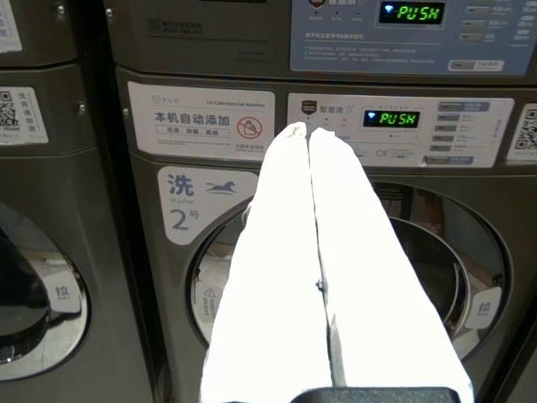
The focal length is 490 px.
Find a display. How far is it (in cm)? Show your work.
Pixel: (400, 11)
Opposite edges: (380, 12), (443, 13)
Apparent size = √((443 − 380)² + (13 − 12)²) = 63 px
Actual size ≈ 7.1 cm
Distance from the camera = focal length × actual size / apparent size = 490 × 7.1 / 63 = 55.2 cm
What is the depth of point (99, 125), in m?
0.711
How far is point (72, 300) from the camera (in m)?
0.880
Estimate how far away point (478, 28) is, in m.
0.550
